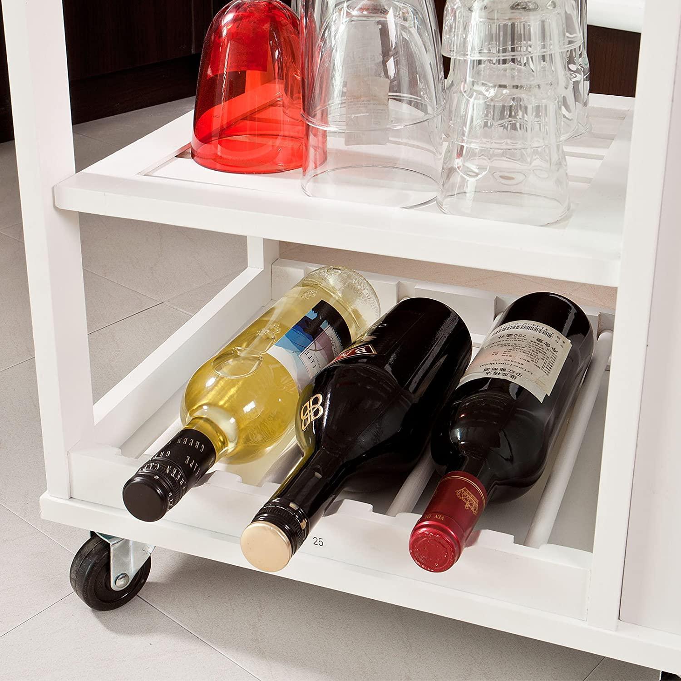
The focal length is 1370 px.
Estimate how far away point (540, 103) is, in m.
0.65
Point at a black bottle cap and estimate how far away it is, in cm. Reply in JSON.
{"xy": [169, 475], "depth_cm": 66.4}
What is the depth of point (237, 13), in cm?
69.8
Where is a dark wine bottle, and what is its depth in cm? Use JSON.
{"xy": [503, 419], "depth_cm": 71.1}
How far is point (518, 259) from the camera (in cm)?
61.0
